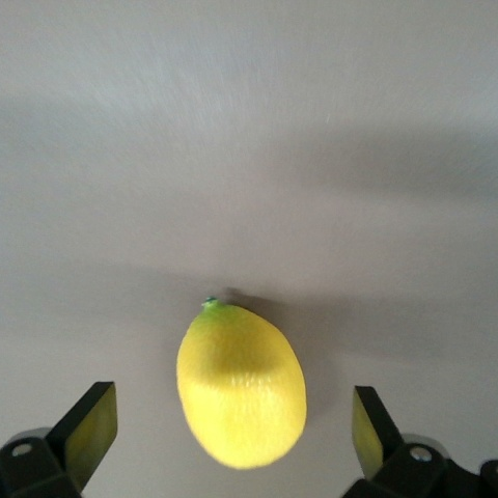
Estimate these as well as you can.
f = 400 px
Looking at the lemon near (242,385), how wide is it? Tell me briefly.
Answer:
Something like 6.0 centimetres.
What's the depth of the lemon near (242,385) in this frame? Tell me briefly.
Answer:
Maybe 17.7 centimetres.
